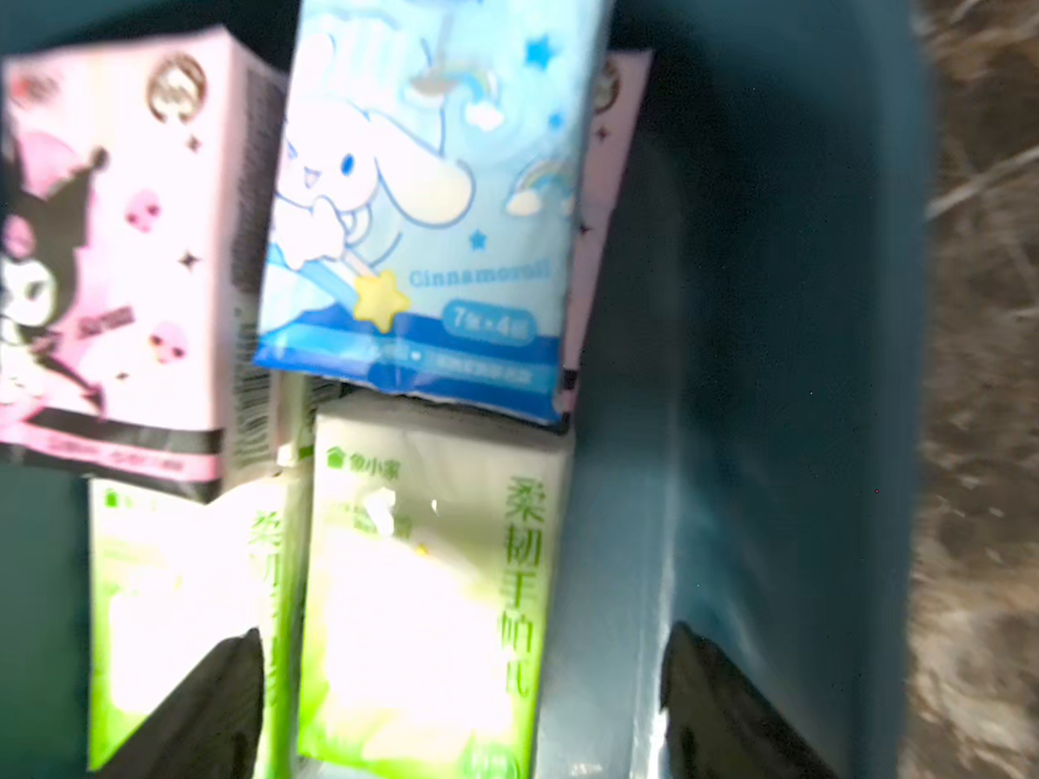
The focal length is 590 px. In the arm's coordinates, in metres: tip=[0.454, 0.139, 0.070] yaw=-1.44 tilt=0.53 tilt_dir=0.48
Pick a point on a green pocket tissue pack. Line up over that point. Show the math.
Green pocket tissue pack: pixel (438, 487)
Going straight down, the gripper lands at: (481, 601)
Gap right in the image ≈ -0.008 m
Gap up in the image ≈ 0.021 m
Image right, in the arm's axes = (cos(yaw), sin(yaw)) = (cos(-1.44), sin(-1.44)) = (0.130, -0.991)
Image up, in the arm's axes = (-sin(yaw), cos(yaw)) = (0.991, 0.130)
Move = gap right · image right + gap up · image up = -0.008 · (0.130, -0.991) + 0.021 · (0.991, 0.130) = (0.020, 0.011) m
Goal = tip + move = (0.454, 0.139) + (0.020, 0.011) = (0.474, 0.150) m
Length of the move = √(0.020² + 0.011²) = 0.023 m
Already lined up (within 0.02 m)? 0.023 ≥ 0.02, so no
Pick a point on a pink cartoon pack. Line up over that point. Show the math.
Pink cartoon pack: pixel (130, 392)
Going straight down, the gripper lands at: (481, 601)
Gap right in the image ≈ -0.056 m
Gap up in the image ≈ 0.040 m
Image right, in the arm's axes = (cos(yaw), sin(yaw)) = (cos(-1.44), sin(-1.44)) = (0.130, -0.991)
Image up, in the arm's axes = (-sin(yaw), cos(yaw)) = (0.991, 0.130)
Move = gap right · image right + gap up · image up = -0.056 · (0.130, -0.991) + 0.040 · (0.991, 0.130) = (0.032, 0.061) m
Goal = tip + move = (0.454, 0.139) + (0.032, 0.061) = (0.486, 0.200) m
Length of the move = √(0.032² + 0.061²) = 0.069 m
Already lined up (within 0.02 m)? 0.069 ≥ 0.02, so no
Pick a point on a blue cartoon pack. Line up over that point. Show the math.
Blue cartoon pack: pixel (455, 2)
Going straight down, the gripper lands at: (481, 601)
Gap right in the image ≈ 0.000 m
Gap up in the image ≈ 0.098 m
Image right, in the arm's axes = (cos(yaw), sin(yaw)) = (cos(-1.44), sin(-1.44)) = (0.130, -0.991)
Image up, in the arm's axes = (-sin(yaw), cos(yaw)) = (0.991, 0.130)
Move = gap right · image right + gap up · image up = 0.000 · (0.130, -0.991) + 0.098 · (0.991, 0.130) = (0.097, 0.013) m
Goal = tip + move = (0.454, 0.139) + (0.097, 0.013) = (0.551, 0.152) m
Length of the move = √(0.097² + 0.013²) = 0.098 m
Already lined up (within 0.02 m)? 0.098 ≥ 0.02, so no
